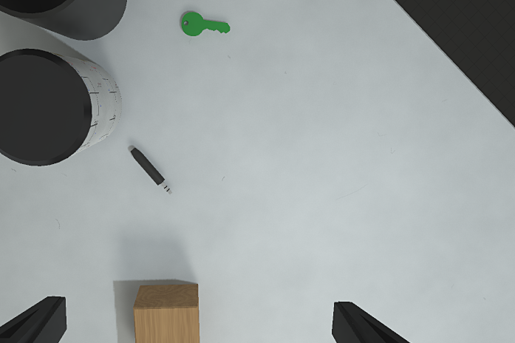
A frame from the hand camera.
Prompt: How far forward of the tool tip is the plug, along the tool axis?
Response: approximately 0.264 meters

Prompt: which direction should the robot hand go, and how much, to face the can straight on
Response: left by 0.098 meters, then up by 0.054 meters

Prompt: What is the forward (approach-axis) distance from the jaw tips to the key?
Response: approximately 0.266 meters

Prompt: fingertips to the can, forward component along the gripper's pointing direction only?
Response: approximately 0.161 meters

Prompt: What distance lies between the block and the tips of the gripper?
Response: approximately 0.270 meters

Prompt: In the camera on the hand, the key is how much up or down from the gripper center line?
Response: up by 0.120 meters

